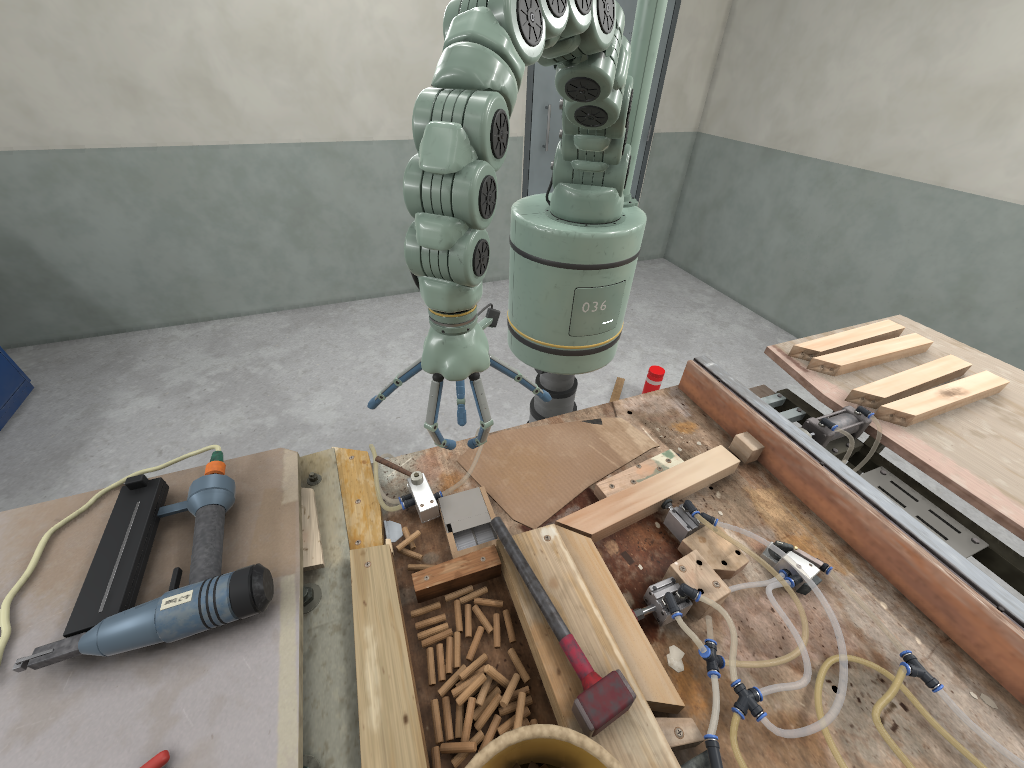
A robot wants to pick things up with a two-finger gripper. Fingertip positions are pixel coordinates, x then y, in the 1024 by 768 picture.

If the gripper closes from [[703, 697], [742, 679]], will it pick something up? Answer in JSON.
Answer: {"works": false, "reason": "slips"}

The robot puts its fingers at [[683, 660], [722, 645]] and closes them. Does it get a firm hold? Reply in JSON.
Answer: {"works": true}

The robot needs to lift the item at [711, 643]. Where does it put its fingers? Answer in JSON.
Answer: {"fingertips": [[691, 670], [725, 651]]}

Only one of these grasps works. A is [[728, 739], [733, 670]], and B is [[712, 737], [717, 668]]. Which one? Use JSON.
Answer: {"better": "A", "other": "slips"}

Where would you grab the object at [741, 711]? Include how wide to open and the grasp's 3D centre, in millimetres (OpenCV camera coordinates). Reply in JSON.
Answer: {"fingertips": [[738, 739], [739, 673]], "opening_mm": 74, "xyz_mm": [289, 409, 524]}

